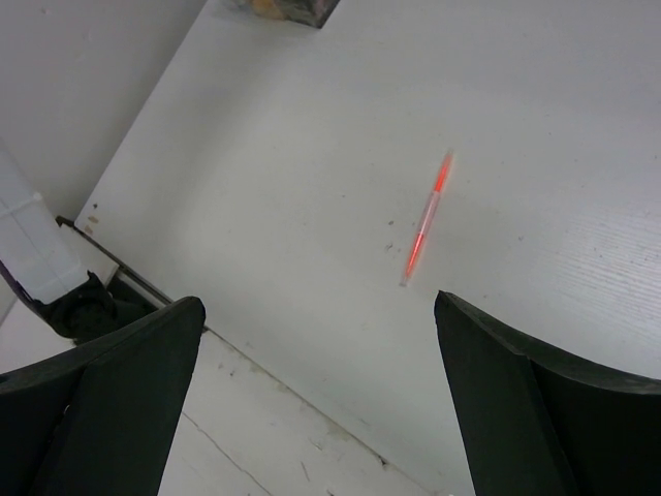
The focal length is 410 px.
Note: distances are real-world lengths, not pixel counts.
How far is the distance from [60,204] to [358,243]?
1.838ft

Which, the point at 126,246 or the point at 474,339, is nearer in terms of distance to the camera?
the point at 474,339

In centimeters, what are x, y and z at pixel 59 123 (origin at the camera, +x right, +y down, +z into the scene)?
(-43.9, -20.5, 64.9)

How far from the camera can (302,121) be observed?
0.538 metres

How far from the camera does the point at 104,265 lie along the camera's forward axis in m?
0.616

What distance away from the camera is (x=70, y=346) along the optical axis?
0.590 m

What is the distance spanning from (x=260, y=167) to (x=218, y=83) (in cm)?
19.8

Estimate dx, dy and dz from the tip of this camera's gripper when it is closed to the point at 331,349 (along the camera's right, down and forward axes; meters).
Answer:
(0.004, 0.083, 0.274)

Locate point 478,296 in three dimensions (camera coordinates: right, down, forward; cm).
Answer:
(13.6, 4.2, 37.8)

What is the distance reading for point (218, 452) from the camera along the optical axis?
1.442 ft

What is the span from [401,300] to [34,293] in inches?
14.13

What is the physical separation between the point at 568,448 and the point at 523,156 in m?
0.388

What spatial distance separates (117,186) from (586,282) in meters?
0.670

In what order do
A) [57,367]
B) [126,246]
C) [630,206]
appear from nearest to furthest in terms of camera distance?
[57,367] → [630,206] → [126,246]

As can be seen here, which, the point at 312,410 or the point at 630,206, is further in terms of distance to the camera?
the point at 312,410

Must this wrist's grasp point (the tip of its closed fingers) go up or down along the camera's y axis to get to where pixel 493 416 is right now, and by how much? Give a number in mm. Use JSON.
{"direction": "down", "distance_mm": 20}

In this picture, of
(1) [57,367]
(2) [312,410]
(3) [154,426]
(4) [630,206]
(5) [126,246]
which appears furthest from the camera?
(5) [126,246]

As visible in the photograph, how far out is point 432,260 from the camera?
40.7 cm

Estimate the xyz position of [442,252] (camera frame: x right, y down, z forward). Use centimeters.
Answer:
(10.9, 0.2, 40.5)

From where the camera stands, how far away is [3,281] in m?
0.675

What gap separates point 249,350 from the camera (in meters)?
0.464

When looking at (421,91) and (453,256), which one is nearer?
(453,256)

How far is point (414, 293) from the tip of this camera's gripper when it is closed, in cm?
27.0

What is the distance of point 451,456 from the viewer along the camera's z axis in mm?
347

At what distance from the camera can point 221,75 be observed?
640 millimetres

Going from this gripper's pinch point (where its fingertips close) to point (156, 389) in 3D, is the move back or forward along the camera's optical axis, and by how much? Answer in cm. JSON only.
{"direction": "back", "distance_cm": 3.9}

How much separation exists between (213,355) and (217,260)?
0.394ft
